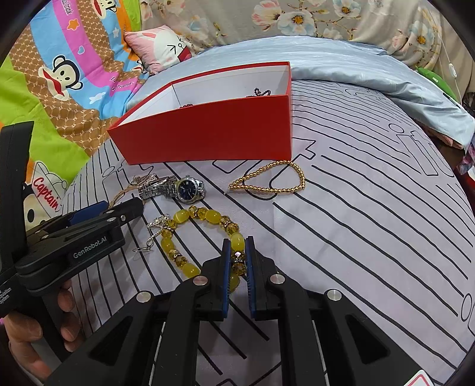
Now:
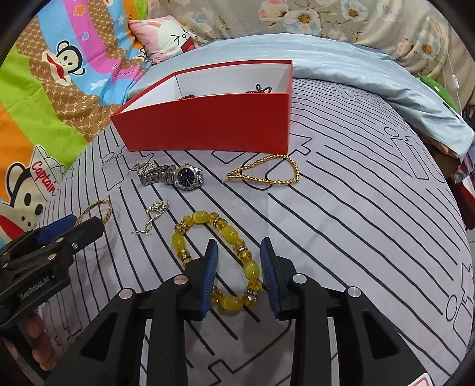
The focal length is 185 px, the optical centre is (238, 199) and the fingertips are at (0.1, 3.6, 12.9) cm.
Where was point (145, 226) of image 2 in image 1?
[146, 243]
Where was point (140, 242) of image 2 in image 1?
[143, 259]
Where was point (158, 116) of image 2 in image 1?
[157, 127]
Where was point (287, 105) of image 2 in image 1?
[288, 107]
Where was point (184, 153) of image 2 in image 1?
[185, 164]
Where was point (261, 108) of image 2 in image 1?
[261, 113]
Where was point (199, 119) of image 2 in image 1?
[197, 128]
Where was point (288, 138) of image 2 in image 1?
[291, 142]
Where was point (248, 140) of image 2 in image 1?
[250, 147]
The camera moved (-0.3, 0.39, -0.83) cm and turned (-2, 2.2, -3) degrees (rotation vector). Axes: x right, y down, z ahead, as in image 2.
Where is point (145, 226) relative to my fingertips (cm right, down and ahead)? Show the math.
Same point in image 1: (146, 243)
Lens distortion: too large to triangulate
Depth ≈ 15.4 cm
Right of the camera ≈ -8.7 cm
Down from the camera ≈ 2.5 cm
Offset = (right, down, depth) − fingertips = (-8.7, 2.5, 15.4) − (0.1, 3.6, 12.9) = (-8.8, -1.1, 2.5) cm
Would closing now pinch that exact spot? no
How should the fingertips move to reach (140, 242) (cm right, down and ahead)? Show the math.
Same point in image 1: (143, 259)
Lens distortion: too large to triangulate
Depth ≈ 14.4 cm
Right of the camera ≈ -8.7 cm
Down from the camera ≈ 3.8 cm
Offset = (right, down, depth) − fingertips = (-8.7, 3.8, 14.4) − (0.1, 3.6, 12.9) = (-8.8, 0.2, 1.5) cm
Would closing now pinch that exact spot? no
